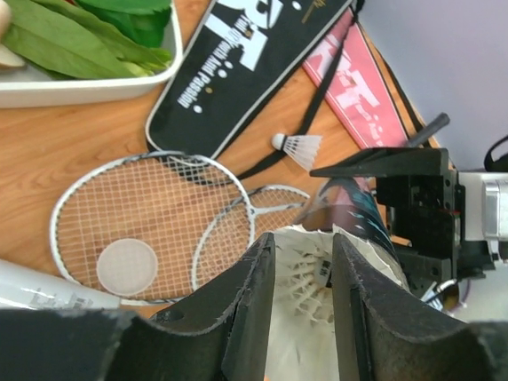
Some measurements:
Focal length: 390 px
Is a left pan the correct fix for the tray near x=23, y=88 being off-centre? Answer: yes
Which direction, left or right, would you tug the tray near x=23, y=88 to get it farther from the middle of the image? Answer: left
